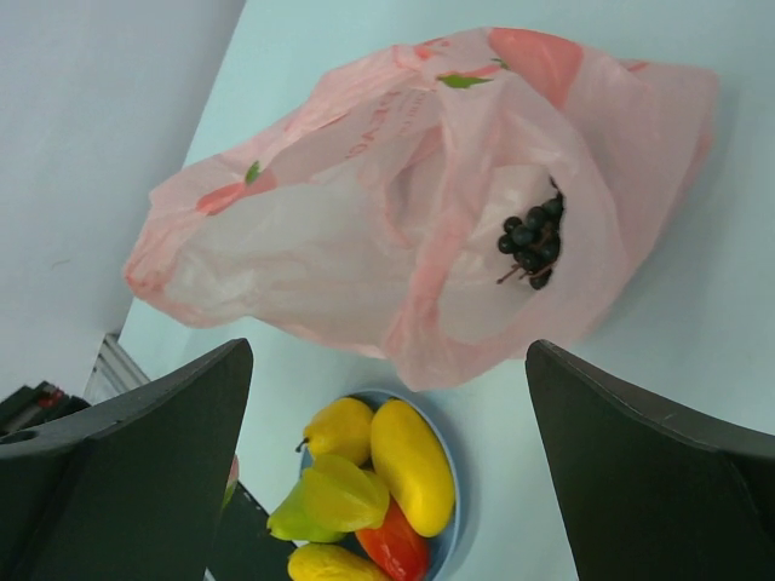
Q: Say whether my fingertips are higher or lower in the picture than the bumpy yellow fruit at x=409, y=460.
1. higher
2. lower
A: 1. higher
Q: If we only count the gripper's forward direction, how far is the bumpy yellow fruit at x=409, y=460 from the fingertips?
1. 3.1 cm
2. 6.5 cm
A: 2. 6.5 cm
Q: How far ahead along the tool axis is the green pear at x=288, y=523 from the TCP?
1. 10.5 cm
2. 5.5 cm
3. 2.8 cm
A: 3. 2.8 cm
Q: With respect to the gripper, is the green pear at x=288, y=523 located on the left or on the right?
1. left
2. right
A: 1. left
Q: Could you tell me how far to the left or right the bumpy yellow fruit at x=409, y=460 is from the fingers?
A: Right 1.6 cm.
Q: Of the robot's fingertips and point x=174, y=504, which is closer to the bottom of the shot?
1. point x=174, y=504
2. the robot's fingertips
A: 1. point x=174, y=504
